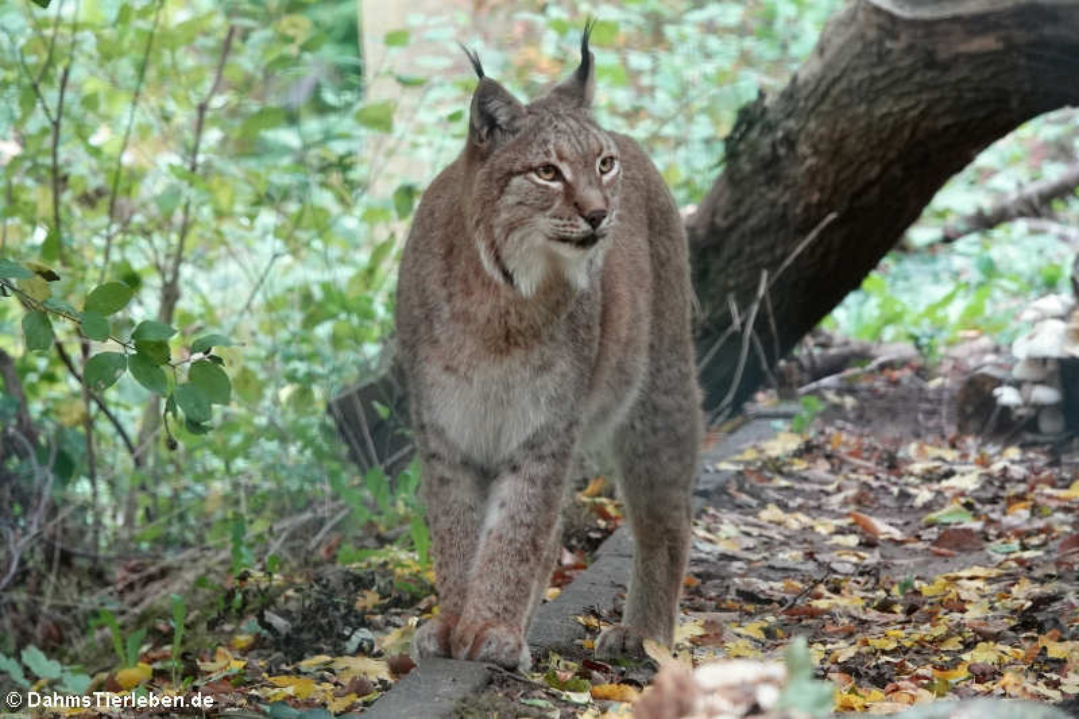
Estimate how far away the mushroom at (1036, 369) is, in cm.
1320.7
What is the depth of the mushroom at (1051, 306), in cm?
1357.0
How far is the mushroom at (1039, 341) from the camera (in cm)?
1293.0
